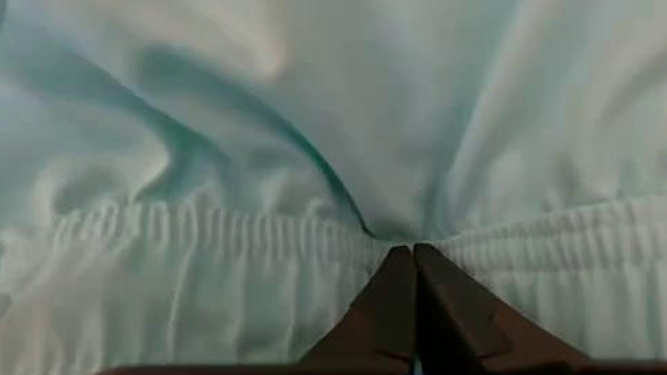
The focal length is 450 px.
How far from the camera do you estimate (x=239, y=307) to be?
4.49 inches

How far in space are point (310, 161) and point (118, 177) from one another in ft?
0.173

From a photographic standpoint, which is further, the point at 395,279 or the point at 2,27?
the point at 2,27

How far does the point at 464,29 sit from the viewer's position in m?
0.116

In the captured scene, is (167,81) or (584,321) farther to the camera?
(167,81)

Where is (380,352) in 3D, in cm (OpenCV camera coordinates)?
(0.6, 2.2, 6.0)

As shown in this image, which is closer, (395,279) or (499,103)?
(395,279)

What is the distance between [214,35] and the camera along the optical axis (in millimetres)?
121

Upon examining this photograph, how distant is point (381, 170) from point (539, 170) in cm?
3.9

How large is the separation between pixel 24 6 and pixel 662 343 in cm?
18.0

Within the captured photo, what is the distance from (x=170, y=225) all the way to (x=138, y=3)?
0.196ft

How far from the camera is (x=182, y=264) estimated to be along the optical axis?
4.62 inches

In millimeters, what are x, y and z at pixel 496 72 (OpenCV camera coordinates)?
(41, -29, 112)

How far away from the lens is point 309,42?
0.385 ft

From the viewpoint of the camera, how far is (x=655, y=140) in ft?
0.343

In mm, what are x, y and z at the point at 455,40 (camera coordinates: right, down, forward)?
(32, -38, 116)

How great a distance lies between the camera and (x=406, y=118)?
117mm

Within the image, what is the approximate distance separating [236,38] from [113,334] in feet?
0.267

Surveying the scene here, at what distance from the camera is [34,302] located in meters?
0.119

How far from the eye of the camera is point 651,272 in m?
0.098

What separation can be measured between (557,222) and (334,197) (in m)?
0.056
